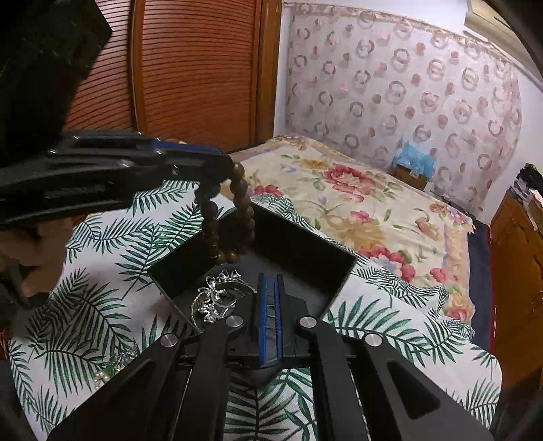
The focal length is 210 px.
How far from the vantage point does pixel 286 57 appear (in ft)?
5.238

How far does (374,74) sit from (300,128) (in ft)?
3.209

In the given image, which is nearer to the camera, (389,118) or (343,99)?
(389,118)

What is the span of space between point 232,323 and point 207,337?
0.012 metres

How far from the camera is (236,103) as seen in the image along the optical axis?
1.016m

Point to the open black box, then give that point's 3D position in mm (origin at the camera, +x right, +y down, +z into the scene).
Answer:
(268, 251), at (-2, 25, 231)

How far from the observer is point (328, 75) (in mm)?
1503

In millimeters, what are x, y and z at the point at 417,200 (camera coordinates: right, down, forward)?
(776, -147, 893)

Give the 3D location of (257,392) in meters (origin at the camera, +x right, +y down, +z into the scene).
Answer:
(-0.010, 0.131, 0.130)

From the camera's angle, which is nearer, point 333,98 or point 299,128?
point 333,98

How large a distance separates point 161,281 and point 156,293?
0.044m

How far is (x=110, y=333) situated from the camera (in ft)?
0.487

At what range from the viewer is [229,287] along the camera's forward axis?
0.635 ft

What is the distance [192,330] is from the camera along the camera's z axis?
0.168 meters

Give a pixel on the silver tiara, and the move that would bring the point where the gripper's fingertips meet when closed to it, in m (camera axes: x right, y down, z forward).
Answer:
(217, 299), offset (-0.049, 0.028, 0.053)

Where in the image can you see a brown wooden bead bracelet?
(228, 217)

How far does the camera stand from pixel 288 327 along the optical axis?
0.256ft

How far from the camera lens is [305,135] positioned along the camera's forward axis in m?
2.019

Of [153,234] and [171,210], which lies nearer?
[153,234]

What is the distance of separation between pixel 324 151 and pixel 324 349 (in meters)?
1.294
